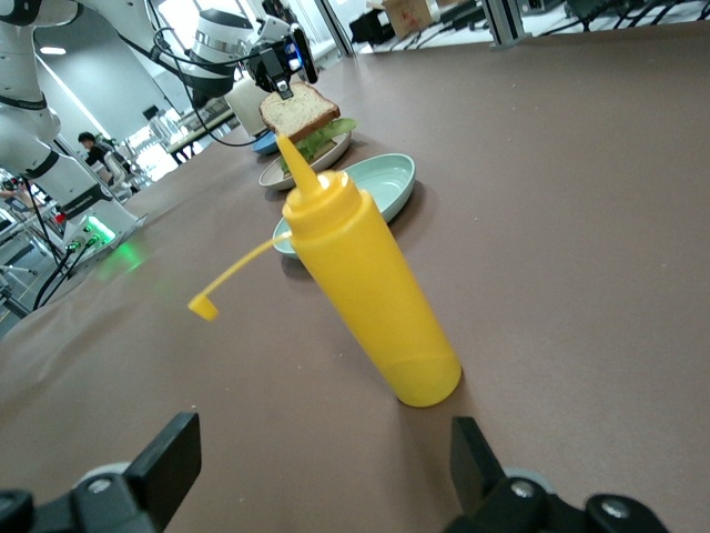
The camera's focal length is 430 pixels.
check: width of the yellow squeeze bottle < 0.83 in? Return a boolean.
false
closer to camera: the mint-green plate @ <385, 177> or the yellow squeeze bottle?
the yellow squeeze bottle
